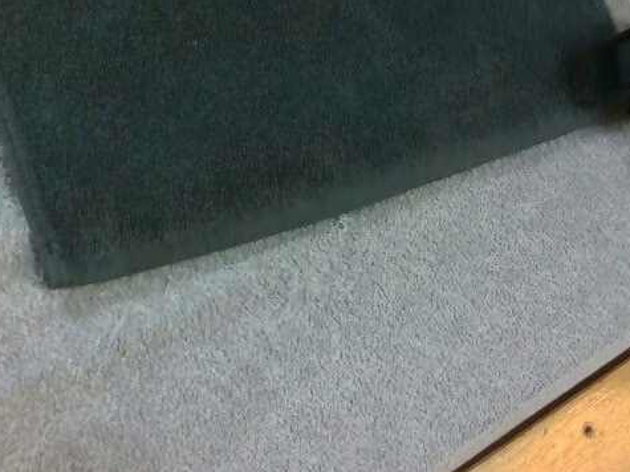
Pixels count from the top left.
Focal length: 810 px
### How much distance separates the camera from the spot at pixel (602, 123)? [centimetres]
42.0cm

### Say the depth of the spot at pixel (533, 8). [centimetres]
41.2cm

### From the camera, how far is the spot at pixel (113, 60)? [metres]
0.330m

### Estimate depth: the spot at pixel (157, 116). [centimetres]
33.2cm

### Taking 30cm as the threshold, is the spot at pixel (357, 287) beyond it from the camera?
yes

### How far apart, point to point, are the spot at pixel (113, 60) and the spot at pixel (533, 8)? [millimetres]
214mm

